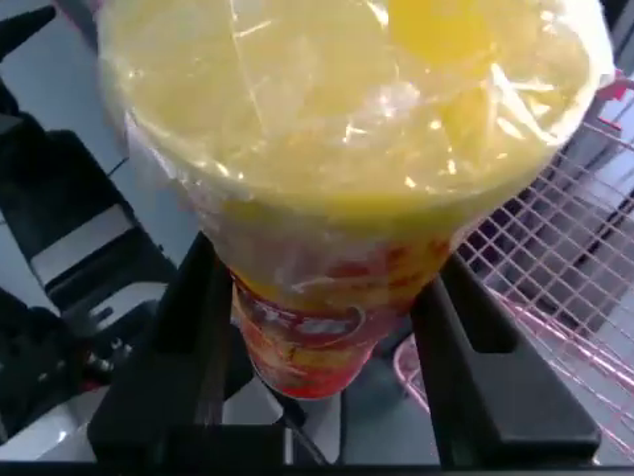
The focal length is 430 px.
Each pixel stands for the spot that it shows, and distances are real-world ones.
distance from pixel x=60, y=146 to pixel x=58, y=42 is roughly 160cm
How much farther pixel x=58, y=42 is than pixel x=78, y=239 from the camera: 126cm.
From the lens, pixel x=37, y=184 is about 57cm away.
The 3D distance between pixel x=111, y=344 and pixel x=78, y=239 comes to 16cm.
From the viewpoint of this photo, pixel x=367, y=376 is 101cm away.
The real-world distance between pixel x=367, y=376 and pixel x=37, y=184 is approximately 78cm.
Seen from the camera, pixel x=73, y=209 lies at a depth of 56cm.
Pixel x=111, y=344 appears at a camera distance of 47cm.
